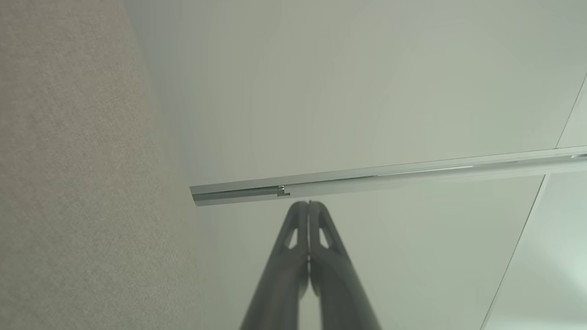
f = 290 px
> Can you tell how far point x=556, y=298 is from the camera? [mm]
About 1101 mm.
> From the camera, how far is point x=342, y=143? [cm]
About 75.0 cm.
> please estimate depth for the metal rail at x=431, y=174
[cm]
About 80.5 cm.
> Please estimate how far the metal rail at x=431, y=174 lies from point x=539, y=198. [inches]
About 15.8 in.
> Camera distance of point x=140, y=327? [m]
About 0.249 m.
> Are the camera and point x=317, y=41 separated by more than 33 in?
No.
